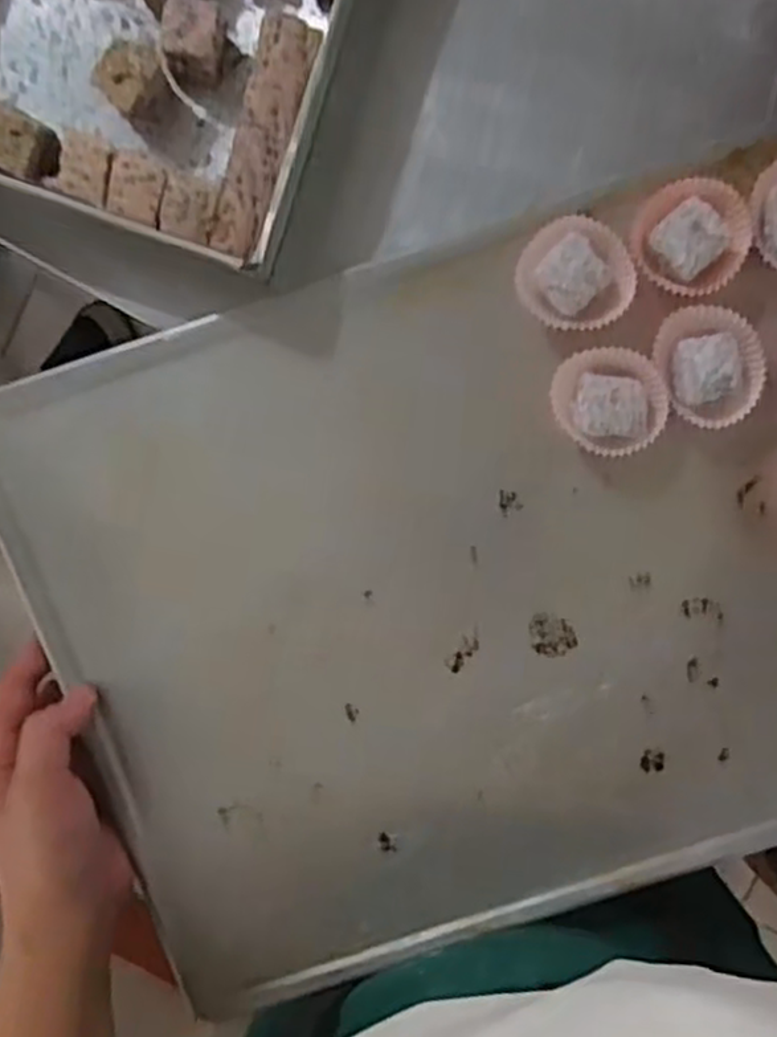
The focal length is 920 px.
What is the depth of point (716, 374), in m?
0.402
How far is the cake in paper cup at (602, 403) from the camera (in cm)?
41.6
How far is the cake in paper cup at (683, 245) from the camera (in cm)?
41.0
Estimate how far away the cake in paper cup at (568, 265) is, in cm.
41.4
